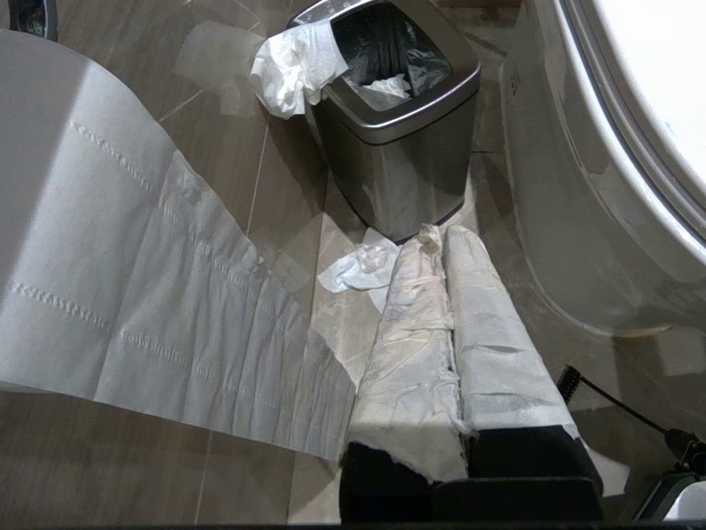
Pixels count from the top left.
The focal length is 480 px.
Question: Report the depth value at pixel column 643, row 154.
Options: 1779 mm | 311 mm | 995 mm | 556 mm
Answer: 311 mm

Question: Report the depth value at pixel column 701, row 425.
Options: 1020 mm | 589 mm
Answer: 589 mm

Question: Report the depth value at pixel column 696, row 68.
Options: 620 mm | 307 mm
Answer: 307 mm

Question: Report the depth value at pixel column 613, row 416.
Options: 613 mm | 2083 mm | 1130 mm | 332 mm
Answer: 613 mm

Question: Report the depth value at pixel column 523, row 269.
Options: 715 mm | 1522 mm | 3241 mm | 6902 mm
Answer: 715 mm

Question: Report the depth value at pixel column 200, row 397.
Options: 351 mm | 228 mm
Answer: 228 mm

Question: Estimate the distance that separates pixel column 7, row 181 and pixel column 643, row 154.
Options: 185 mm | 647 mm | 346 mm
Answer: 346 mm

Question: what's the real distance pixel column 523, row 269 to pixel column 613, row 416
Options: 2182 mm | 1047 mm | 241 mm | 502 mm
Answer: 241 mm

